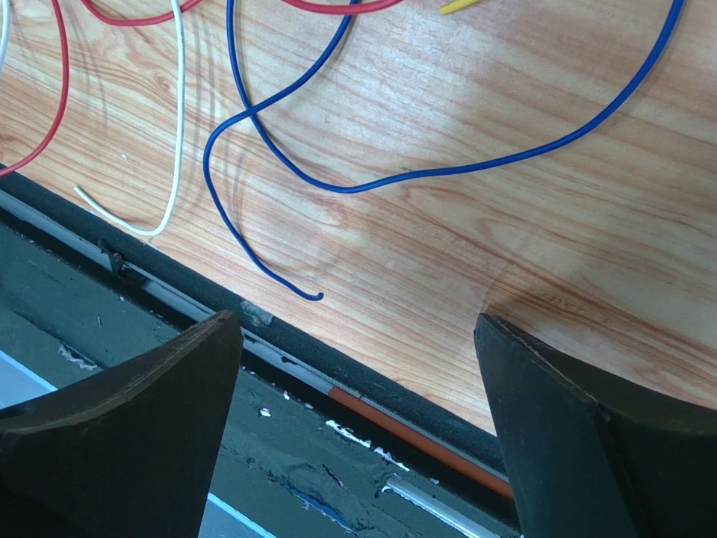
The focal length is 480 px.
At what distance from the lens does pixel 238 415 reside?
0.239 m

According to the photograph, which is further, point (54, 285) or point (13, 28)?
point (54, 285)

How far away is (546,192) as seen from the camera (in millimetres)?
123

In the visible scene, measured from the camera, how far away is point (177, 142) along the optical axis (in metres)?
0.161

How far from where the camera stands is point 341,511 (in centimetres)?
23.4

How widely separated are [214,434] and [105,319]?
0.528 feet

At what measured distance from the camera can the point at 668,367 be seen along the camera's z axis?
13.0 centimetres

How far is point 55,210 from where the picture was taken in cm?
24.9

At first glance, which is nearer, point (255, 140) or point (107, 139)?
point (255, 140)

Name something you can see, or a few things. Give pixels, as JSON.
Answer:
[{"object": "blue cable", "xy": [455, 171]}]

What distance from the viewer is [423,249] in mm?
148

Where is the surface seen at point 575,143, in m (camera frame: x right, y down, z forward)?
(0.052, -0.030, 0.114)

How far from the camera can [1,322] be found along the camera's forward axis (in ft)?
1.001

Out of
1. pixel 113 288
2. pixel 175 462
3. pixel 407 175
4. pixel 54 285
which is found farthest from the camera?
pixel 54 285

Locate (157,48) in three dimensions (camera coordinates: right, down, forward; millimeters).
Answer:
(-66, -72, 157)

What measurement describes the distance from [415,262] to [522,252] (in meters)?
0.033

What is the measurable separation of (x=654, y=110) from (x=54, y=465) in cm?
12.7

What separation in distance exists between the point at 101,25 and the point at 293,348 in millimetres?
148
